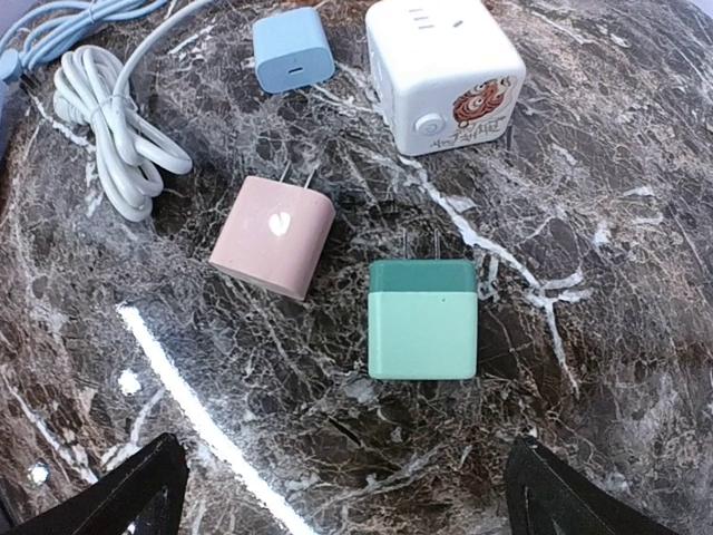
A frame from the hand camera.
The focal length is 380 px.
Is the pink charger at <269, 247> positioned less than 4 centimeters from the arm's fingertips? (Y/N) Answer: N
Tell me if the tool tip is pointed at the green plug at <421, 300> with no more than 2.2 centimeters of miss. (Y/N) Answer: N
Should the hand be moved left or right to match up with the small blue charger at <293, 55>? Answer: I'd say left.
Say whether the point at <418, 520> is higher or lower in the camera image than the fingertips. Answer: In the camera image, the point at <418, 520> appears lower than the fingertips.
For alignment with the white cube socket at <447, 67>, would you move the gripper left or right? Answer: My answer: right.
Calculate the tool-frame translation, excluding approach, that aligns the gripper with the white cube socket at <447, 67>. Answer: You'd move 3.8 centimeters right and 10.1 centimeters up.
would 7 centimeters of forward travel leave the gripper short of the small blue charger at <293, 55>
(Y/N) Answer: Y
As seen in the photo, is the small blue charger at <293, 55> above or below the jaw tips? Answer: In the photo, the small blue charger at <293, 55> is above the jaw tips.
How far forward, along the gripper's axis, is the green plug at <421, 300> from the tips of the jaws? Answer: About 5.6 centimeters, forward only.
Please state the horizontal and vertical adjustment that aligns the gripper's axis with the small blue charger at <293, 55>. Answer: Go 2.9 centimeters left and 11.1 centimeters up.
